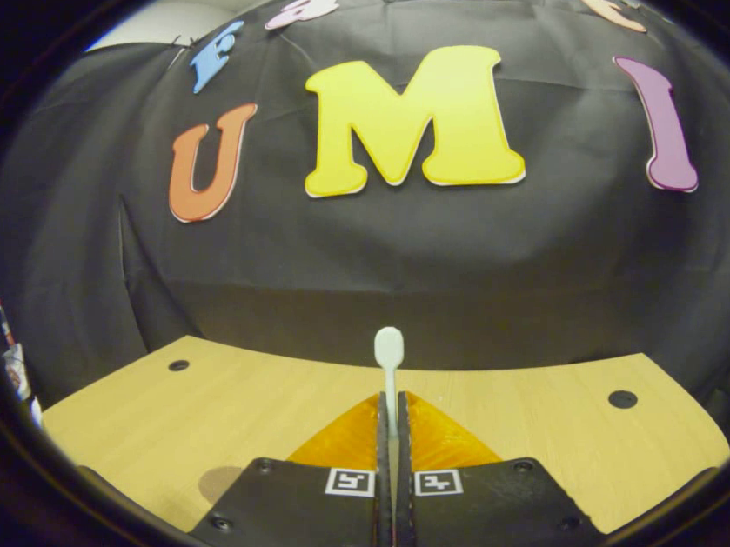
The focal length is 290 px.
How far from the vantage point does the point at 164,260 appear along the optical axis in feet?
1.937

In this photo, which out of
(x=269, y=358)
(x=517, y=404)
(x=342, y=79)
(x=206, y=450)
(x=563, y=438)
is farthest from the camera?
(x=269, y=358)

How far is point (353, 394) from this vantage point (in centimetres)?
41.0

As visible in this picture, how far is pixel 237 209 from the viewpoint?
0.496 metres

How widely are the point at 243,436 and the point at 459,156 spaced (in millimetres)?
552

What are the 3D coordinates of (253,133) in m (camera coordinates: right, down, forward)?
(-0.238, -0.321, 0.471)

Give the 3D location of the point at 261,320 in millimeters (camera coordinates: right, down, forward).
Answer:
(-207, 104, 521)

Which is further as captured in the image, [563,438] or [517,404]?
[517,404]

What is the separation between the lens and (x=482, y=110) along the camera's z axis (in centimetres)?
32.1

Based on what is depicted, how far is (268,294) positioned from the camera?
494mm

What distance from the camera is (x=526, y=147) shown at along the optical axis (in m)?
0.309

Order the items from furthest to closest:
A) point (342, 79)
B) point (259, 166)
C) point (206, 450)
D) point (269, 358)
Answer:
1. point (269, 358)
2. point (259, 166)
3. point (342, 79)
4. point (206, 450)

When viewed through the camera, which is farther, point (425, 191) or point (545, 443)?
point (425, 191)

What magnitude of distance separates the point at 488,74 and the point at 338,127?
272mm

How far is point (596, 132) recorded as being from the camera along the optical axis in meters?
0.248

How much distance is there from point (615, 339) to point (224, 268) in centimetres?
76.1

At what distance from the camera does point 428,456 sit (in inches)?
3.11

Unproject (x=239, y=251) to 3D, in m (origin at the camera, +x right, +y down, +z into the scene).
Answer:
(-0.245, -0.047, 0.502)

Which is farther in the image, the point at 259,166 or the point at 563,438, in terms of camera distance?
the point at 259,166

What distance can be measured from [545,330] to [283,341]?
1.564 ft

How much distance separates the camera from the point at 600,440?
19.0 cm

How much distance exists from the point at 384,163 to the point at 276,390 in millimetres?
458

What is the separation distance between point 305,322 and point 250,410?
20.7 cm
